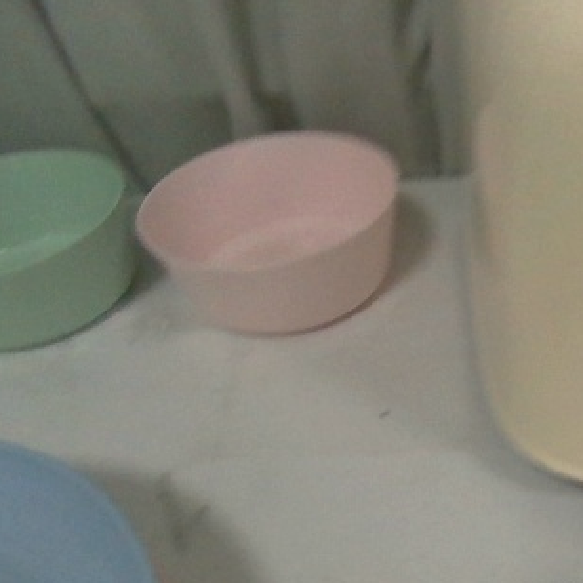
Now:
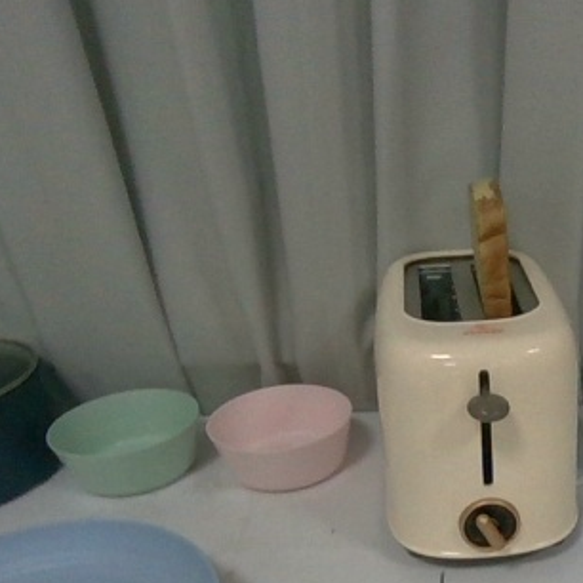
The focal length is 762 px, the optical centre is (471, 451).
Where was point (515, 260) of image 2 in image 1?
out of view
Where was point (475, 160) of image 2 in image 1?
out of view
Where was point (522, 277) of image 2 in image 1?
out of view
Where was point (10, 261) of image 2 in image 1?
out of view
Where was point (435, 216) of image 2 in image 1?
out of view
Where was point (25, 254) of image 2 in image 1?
out of view
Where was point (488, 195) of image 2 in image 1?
out of view
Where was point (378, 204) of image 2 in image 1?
out of view
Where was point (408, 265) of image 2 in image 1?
out of view
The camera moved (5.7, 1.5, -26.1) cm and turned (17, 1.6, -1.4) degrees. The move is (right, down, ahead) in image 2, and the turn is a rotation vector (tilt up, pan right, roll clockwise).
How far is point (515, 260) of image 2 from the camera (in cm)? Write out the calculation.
In image 1: out of view, so can't triangulate
Depth ≈ 58.7 cm
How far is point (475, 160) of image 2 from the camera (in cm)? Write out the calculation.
In image 1: out of view, so can't triangulate
Depth ≈ 58.1 cm
